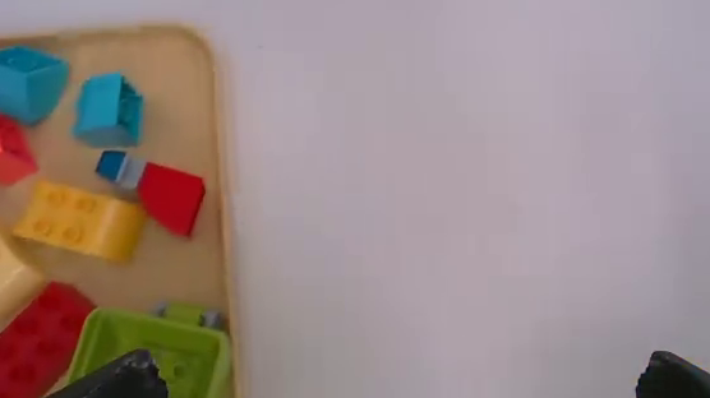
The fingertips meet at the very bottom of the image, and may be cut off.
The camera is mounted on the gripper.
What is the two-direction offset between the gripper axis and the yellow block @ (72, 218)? left: 17.3 cm; down: 5.2 cm
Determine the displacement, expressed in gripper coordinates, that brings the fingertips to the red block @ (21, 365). left: 18.7 cm; down: 11.0 cm; forward: 11.4 cm
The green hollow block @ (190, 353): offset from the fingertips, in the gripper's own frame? left: 10.3 cm; down: 10.6 cm; forward: 11.8 cm
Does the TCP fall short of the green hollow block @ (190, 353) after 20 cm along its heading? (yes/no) no
